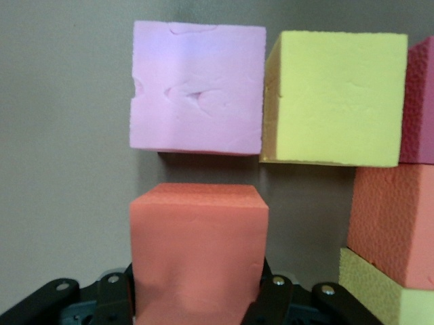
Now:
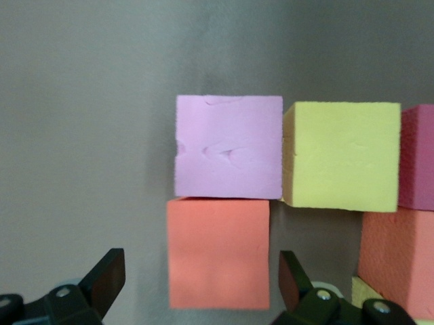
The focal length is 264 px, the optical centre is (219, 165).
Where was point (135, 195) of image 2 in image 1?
[93, 158]
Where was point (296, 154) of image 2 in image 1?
[281, 96]
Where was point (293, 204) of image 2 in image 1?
[278, 157]
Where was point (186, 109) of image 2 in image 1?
[145, 38]
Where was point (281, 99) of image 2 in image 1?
[264, 31]
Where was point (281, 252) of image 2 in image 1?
on the gripper
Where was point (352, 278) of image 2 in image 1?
[341, 249]
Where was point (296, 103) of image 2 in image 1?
[283, 33]
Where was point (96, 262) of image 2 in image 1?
[48, 237]
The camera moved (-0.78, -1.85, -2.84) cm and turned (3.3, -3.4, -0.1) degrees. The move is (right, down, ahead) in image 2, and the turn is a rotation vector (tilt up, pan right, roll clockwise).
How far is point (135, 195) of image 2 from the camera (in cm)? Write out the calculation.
Match in image 1: (93, 158)
Lens distortion: small
Corrected for the turn = (93, 158) rotated by (-3.3, 3.4, 0.1) degrees = (112, 173)
Shift in x = 112 - 135 = -23 px
Pixels from centre = 112 - 219 = -107 px
Depth = (focal length * move right - pixels from centre * move ahead) / shift = (264 * (-0.78) - (-107) * (-2.84)) / (-23) = (-205.92 - 303.88) / (-23) = -509.8 / (-23) = 22.2 cm
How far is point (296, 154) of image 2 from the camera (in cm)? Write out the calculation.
Match in image 1: (281, 96)
Lens distortion: small
Corrected for the turn = (281, 96) rotated by (-3.3, 3.4, 0.1) degrees = (297, 111)
Shift in y = 111 - 154 = -43 px
Pixels from centre = 111 - 165 = -54 px
Depth = (focal length * move down - pixels from centre * move ahead) / shift = (264 * (-1.85) - (-54) * (-2.84)) / (-43) = (-488.4 - 153.36) / (-43) = -641.76 / (-43) = 14.9 cm
